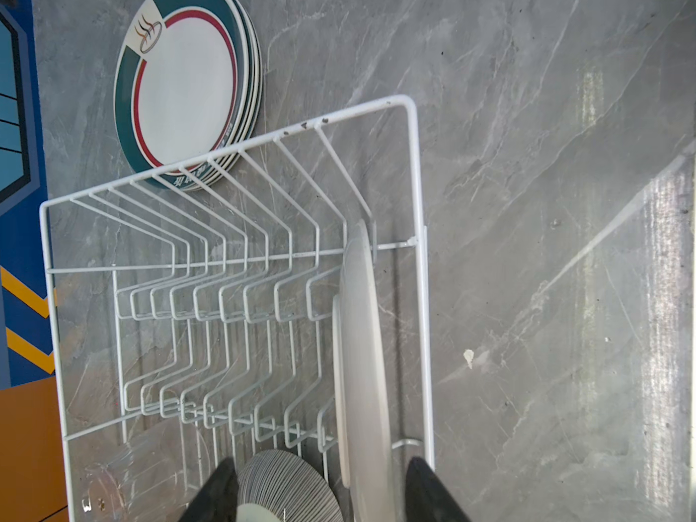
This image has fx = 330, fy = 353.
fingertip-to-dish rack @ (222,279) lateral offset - left 10.0 centimeters
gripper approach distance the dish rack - 25.7 centimeters
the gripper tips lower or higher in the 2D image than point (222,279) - lower
